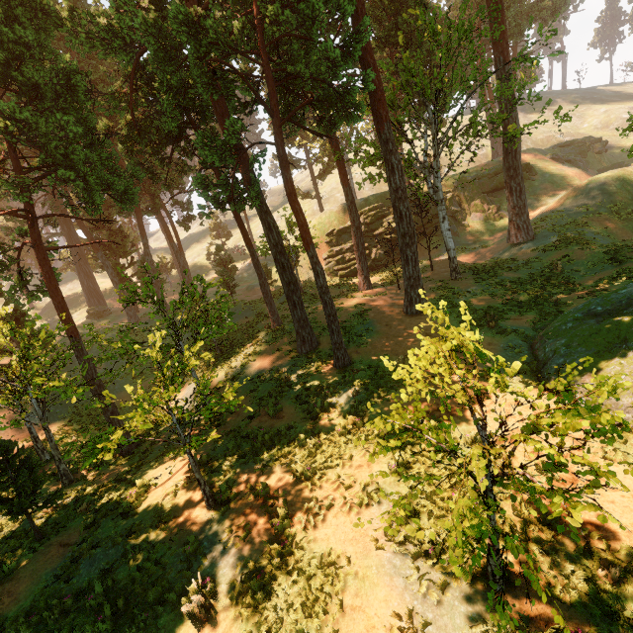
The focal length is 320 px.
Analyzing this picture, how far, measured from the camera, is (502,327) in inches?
603

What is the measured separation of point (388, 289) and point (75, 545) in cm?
2360

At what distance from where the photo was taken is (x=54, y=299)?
1420cm

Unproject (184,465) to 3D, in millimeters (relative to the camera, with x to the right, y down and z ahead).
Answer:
(-5166, 5824, 12383)

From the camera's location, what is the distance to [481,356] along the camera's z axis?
176 inches

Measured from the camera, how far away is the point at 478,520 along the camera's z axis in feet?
12.5

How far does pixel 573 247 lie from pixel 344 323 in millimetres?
17493

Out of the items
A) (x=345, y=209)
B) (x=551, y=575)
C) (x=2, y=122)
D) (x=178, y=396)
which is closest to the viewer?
(x=551, y=575)

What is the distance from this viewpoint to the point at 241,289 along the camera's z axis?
4131 cm

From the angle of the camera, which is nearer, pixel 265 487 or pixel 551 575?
pixel 551 575

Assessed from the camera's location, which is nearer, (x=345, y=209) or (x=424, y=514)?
(x=424, y=514)

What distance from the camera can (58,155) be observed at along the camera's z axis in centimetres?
1206

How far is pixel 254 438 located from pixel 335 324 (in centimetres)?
615

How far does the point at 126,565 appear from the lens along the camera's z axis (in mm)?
8562

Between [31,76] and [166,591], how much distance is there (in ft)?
57.4

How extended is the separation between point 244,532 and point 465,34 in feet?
82.9

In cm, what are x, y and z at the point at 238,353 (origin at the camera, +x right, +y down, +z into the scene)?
(-535, 256, 2181)

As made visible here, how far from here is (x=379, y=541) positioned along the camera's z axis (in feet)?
24.1

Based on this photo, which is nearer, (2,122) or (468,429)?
(468,429)

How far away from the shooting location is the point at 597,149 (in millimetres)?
47031

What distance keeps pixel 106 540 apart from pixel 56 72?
57.3 feet

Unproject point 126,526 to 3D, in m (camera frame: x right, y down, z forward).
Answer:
(-5.94, 6.56, 9.88)

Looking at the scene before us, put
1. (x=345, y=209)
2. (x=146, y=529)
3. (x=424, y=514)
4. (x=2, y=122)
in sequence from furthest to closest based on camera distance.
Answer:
1. (x=345, y=209)
2. (x=2, y=122)
3. (x=146, y=529)
4. (x=424, y=514)
